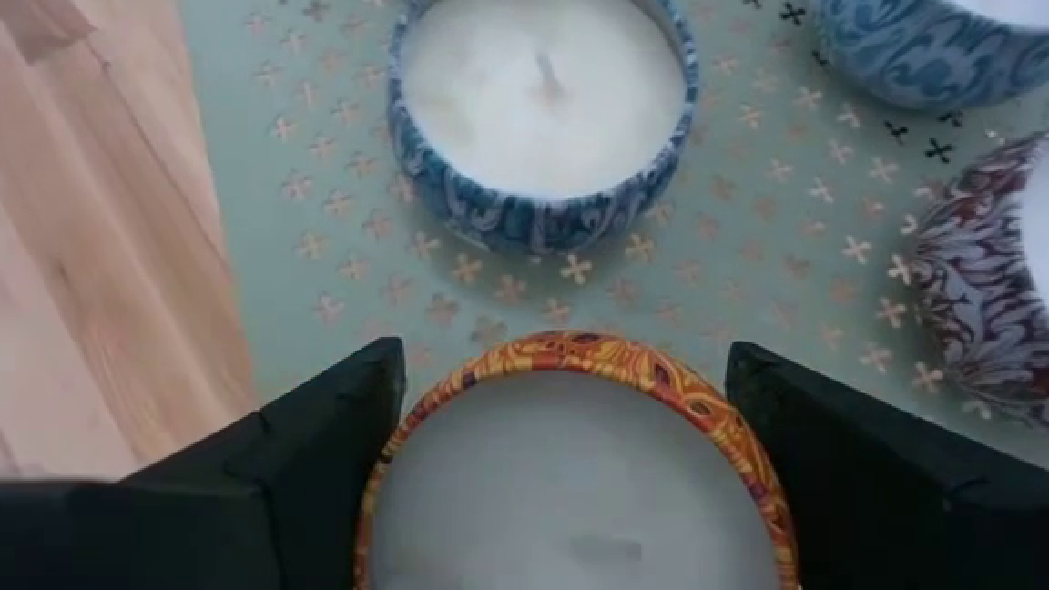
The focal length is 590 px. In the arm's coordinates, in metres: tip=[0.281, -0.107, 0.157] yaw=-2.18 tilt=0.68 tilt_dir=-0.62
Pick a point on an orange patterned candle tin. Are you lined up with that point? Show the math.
Orange patterned candle tin: at (574, 465)
Where the gripper would land if it went straight down: (566, 364)
Error right in the picture ≈ -0.002 m
Error up in the picture ≈ -0.017 m
Picture right, in the arm's axes = (cos(yaw), sin(yaw)) = (cos(-2.18), sin(-2.18)) = (-0.572, -0.820)
Picture up, in the arm's axes = (-sin(yaw), cos(yaw)) = (0.820, -0.572)
Move = error right × picture right + error up × picture up = -0.002 × (-0.572, -0.820) + (-0.017) × (0.820, -0.572) = (-0.013, 0.011) m
New position = tip + move = (0.281, -0.107) + (-0.013, 0.011) = (0.268, -0.096) m
Length of the move = √((-0.013)² + 0.011²) = 0.017 m
Lined up (within 0.02 m)? 0.017 < 0.02, so yes
